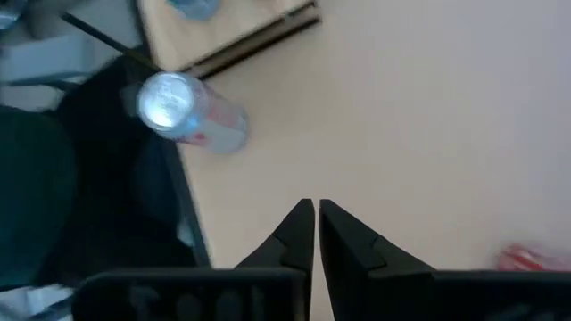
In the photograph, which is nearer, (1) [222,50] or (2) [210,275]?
(2) [210,275]

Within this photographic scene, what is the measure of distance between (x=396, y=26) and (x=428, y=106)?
103 mm

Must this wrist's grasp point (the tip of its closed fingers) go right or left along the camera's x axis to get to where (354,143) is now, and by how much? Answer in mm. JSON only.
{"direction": "right", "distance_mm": 62}

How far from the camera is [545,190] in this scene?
276 millimetres

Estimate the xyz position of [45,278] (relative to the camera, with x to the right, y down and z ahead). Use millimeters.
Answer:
(-463, 221, 546)

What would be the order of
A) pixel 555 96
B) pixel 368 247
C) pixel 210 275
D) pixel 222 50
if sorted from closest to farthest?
1. pixel 210 275
2. pixel 368 247
3. pixel 555 96
4. pixel 222 50

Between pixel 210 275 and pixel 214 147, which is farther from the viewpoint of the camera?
pixel 214 147

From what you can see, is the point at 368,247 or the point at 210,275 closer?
the point at 210,275

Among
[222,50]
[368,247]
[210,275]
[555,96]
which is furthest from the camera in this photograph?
[222,50]

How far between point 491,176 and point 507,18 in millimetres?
166

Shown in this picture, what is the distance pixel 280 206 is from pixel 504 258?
23.3cm

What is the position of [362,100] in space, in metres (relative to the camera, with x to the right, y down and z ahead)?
(0.083, -0.071, 0.328)

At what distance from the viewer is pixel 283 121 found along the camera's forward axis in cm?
35.7

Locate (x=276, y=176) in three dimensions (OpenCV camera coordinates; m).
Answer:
(-0.016, 0.017, 0.347)

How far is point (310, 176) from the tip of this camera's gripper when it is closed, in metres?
0.224

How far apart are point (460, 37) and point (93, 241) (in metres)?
0.647

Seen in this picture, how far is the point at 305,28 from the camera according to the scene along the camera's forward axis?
0.363 m

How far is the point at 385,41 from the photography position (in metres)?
0.328

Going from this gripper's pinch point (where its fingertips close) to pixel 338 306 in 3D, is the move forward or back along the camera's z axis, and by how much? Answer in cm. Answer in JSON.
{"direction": "back", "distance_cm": 3.1}

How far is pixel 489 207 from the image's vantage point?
287 millimetres

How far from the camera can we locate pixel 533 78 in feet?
0.914

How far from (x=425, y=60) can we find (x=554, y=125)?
13.5 cm

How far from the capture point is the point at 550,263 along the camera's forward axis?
0.268 meters

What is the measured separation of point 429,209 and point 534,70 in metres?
0.168

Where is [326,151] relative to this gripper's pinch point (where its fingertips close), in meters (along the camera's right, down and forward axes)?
(0.032, -0.032, 0.222)

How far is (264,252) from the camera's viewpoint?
66 mm

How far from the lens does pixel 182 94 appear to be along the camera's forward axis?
245 millimetres
